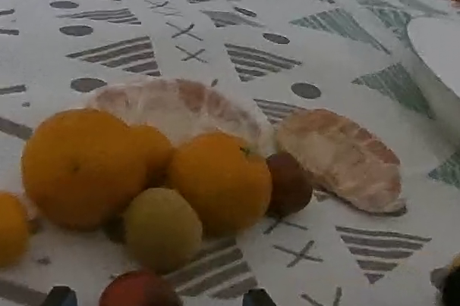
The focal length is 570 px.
1. Swiping on a touchscreen showing this image from the dark fruit seen at column 291, row 182 straight over to the kiwi, would the swipe go right or left?
[A] left
[B] right
A
2. In a horizontally flipped copy of this photo, which side of the kiwi would the dark fruit seen at column 291, row 182 be on: left or right?
[A] right
[B] left
B
